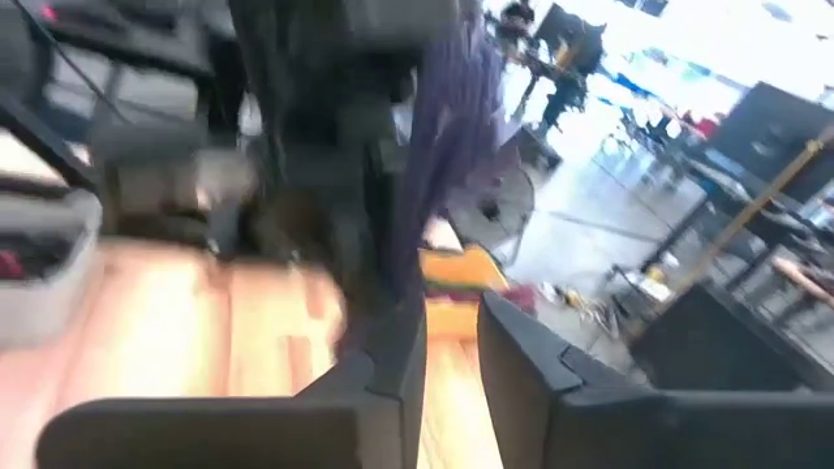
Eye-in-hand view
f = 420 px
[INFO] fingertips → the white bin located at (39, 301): 40 cm
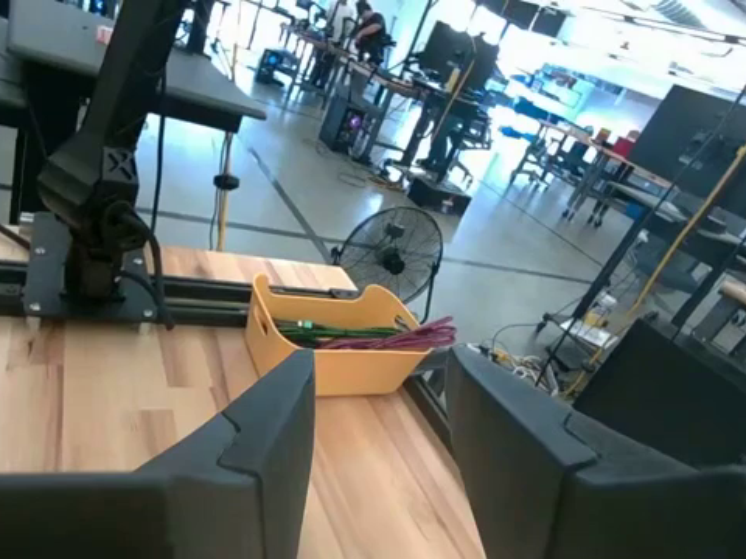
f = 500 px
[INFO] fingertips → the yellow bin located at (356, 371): 45 cm
